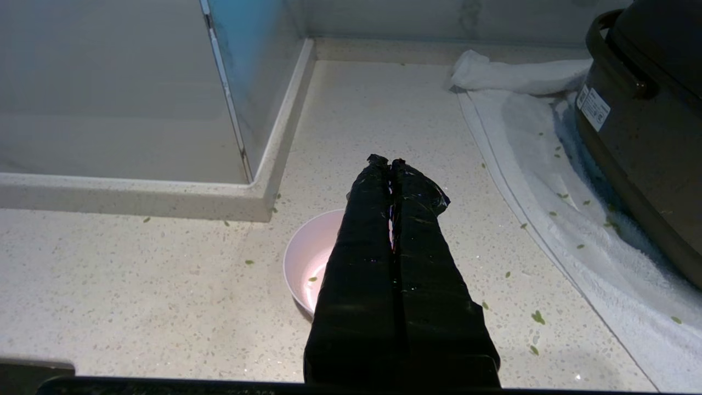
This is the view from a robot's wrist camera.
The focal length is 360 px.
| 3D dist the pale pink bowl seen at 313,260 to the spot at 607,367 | 27.4 cm |
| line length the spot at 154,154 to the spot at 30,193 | 16.6 cm |
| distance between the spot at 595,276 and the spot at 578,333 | 7.0 cm |
